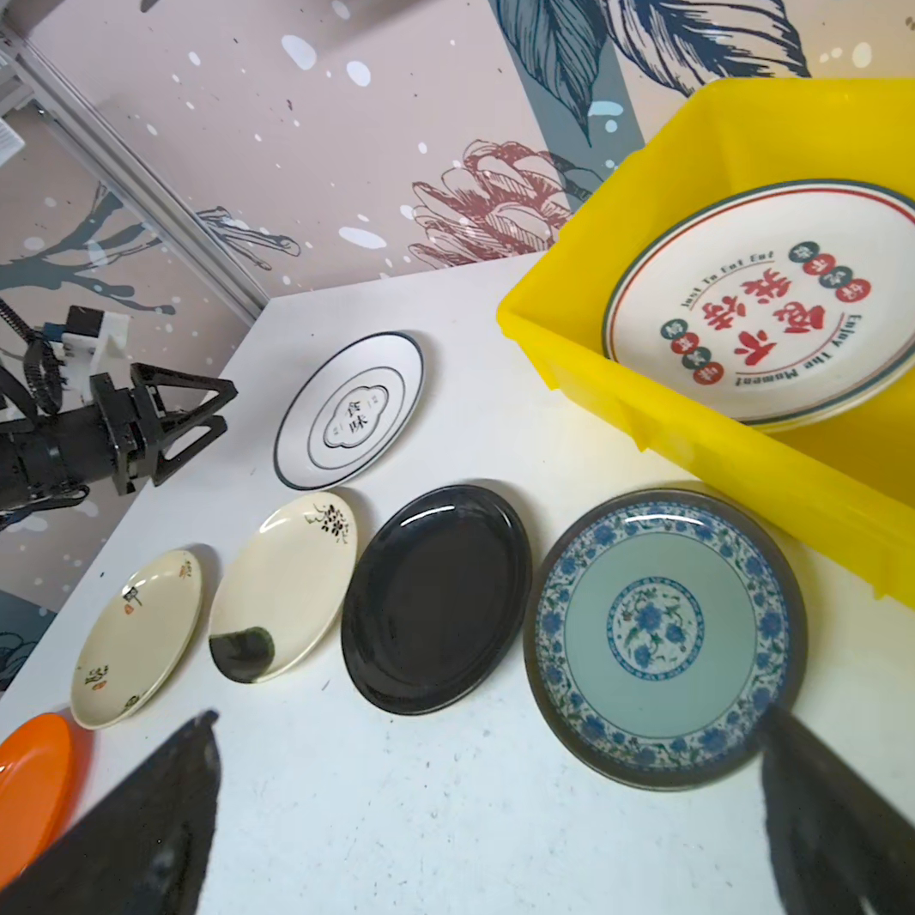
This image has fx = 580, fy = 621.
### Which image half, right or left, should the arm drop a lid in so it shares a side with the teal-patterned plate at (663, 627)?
Right.

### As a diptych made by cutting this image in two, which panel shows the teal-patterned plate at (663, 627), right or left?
Right.

